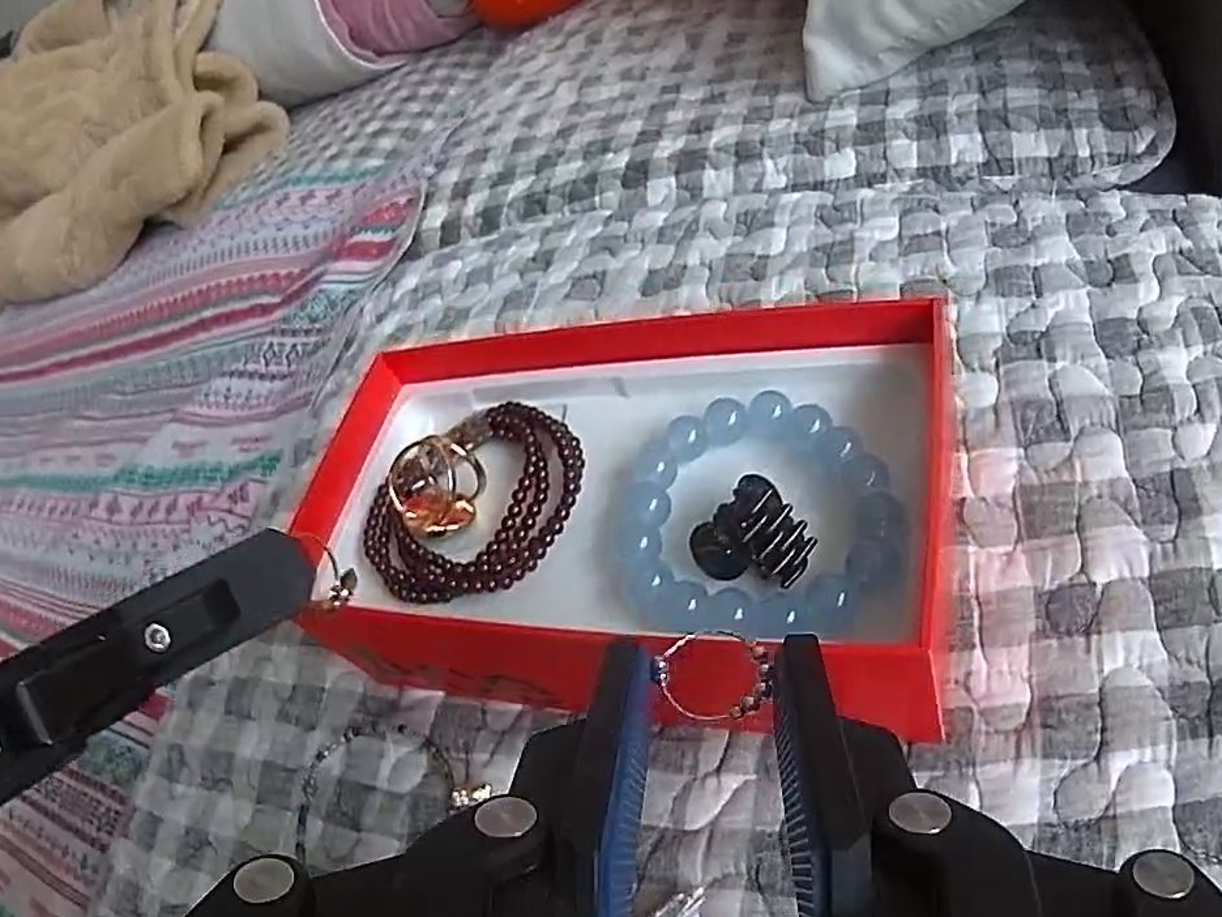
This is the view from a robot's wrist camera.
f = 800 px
the beige blanket camera range = 72.4 cm
quilt position in the image = (x=1196, y=621)
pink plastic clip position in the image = not in the image
